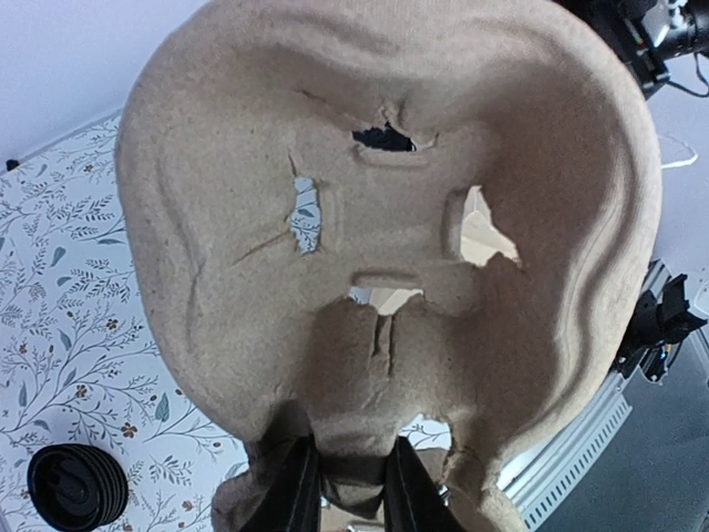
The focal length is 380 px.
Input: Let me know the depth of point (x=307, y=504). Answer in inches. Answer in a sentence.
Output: Measured from the camera, point (x=307, y=504) is 2.8 in away.
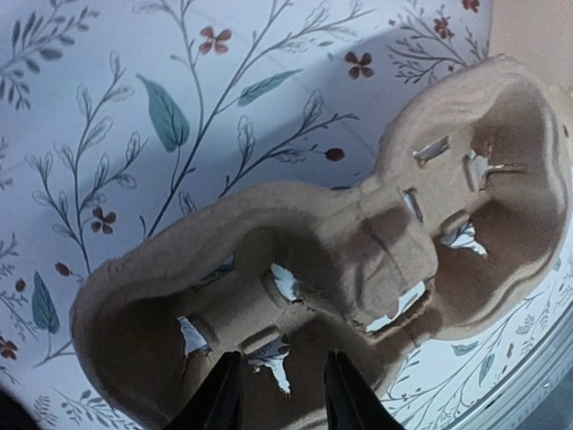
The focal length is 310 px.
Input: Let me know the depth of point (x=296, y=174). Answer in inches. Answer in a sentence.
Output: Measured from the camera, point (x=296, y=174) is 4.9 in away.
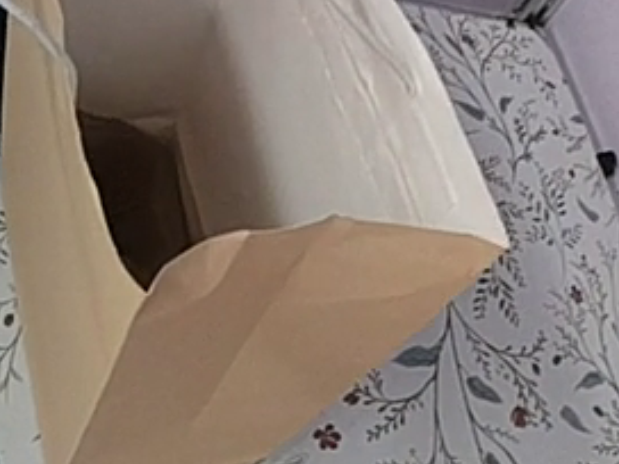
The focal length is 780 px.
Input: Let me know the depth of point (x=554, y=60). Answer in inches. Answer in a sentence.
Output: Measured from the camera, point (x=554, y=60) is 29.5 in away.
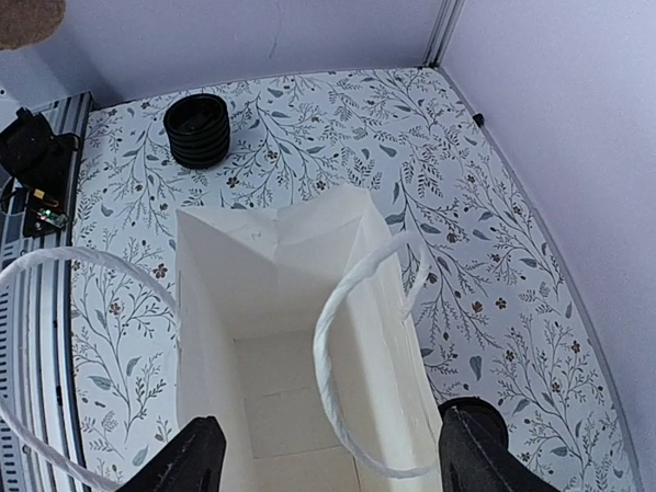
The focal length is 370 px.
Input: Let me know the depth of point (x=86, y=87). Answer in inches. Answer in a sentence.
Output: Measured from the camera, point (x=86, y=87) is 22.7 in away.
